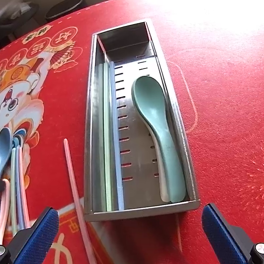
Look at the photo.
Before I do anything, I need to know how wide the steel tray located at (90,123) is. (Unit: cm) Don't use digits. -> nine centimetres
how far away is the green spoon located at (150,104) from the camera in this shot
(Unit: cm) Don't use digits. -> twenty-two centimetres
